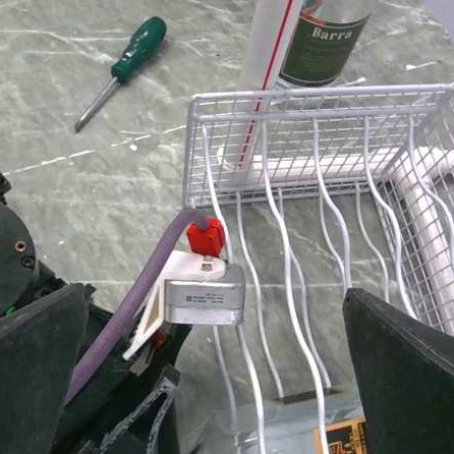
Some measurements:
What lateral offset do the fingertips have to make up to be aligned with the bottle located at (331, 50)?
Estimate: 10 cm right.
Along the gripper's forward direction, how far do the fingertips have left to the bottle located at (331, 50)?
Roughly 33 cm.
